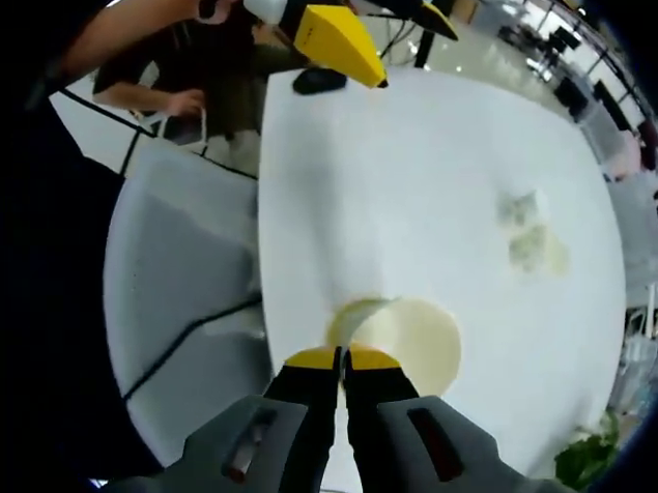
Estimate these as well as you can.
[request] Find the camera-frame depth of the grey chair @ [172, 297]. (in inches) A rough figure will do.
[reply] 7 inches
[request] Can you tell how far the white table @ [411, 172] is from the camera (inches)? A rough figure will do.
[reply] 11 inches
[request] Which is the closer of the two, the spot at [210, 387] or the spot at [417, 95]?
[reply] the spot at [210, 387]
